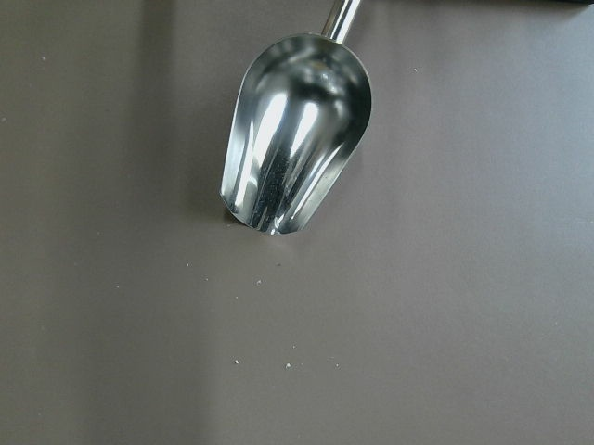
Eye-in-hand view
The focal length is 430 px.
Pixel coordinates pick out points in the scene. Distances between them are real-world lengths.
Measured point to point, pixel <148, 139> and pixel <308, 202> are 13.5 centimetres apart.
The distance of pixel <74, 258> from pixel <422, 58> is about 32.3 centimetres.
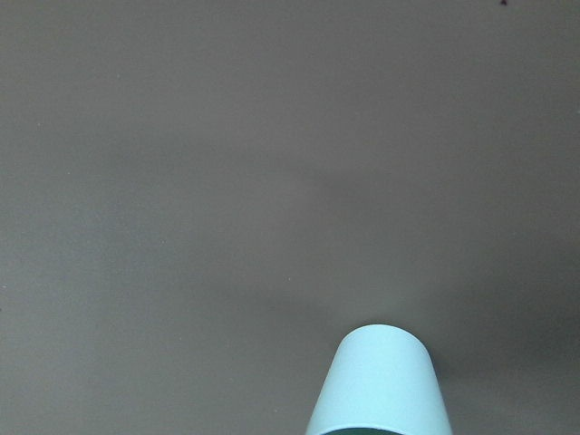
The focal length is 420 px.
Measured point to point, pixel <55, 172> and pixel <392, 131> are 20.8 centimetres apart.
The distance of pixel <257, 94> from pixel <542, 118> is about 13.4 centimetres.
